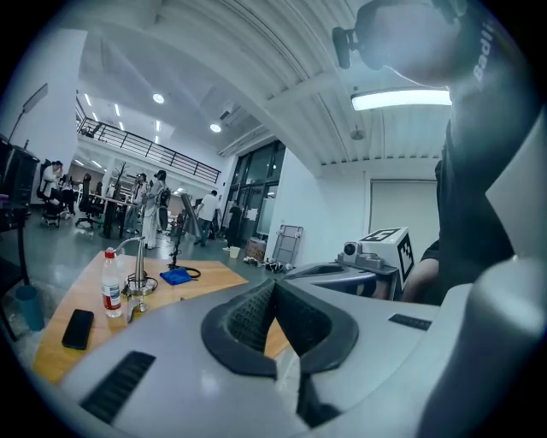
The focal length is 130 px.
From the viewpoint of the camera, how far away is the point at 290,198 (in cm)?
323.3

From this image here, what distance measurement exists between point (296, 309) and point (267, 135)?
5.199 meters

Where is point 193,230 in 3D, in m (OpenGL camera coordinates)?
(-0.499, -0.083, -0.733)

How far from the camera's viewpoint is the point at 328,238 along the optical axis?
8.047 feet

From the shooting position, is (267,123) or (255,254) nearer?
(267,123)

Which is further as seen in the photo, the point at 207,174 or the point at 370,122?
the point at 207,174

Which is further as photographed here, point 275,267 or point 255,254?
point 255,254

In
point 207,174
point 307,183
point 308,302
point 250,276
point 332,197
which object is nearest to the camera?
point 308,302

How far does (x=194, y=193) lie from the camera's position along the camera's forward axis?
514.8cm

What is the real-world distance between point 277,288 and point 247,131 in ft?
18.802

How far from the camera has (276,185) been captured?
410.3 centimetres

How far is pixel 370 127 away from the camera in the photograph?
1419mm

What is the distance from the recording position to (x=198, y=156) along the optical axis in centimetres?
496.6

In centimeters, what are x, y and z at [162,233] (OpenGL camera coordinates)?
(-327.6, -49.6, -313.1)

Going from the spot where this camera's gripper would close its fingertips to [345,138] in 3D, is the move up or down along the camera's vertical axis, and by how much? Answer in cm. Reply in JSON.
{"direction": "up", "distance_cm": 138.5}

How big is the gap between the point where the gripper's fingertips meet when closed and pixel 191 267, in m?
0.998

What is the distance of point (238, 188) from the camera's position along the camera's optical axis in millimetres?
5201

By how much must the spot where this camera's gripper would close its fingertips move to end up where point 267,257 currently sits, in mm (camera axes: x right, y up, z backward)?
(-147, -961, -3092)

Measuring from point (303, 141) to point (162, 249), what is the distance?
343.1 centimetres

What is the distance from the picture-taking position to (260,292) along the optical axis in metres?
0.084

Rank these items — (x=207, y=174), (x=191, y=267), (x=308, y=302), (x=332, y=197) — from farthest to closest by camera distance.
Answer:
(x=207, y=174)
(x=332, y=197)
(x=191, y=267)
(x=308, y=302)

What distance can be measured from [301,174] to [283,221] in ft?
4.307

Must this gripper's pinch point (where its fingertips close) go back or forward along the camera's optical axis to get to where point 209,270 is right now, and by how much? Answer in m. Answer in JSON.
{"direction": "forward", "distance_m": 0.765}

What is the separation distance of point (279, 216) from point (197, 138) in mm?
5166

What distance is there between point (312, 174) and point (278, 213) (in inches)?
51.12

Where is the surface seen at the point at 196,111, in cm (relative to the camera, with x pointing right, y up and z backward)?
(-276.1, 378.4, -343.7)

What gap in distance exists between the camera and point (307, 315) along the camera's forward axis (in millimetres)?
67
